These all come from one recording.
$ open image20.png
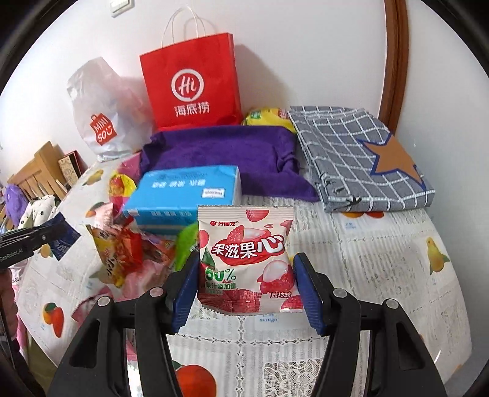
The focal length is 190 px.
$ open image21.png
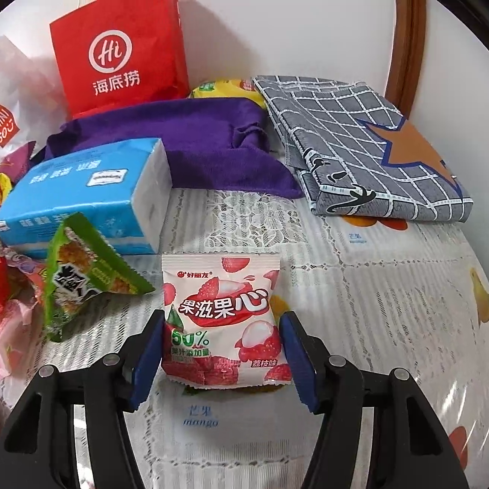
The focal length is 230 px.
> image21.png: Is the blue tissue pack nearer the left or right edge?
Left
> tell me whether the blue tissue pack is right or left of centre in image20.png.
Left
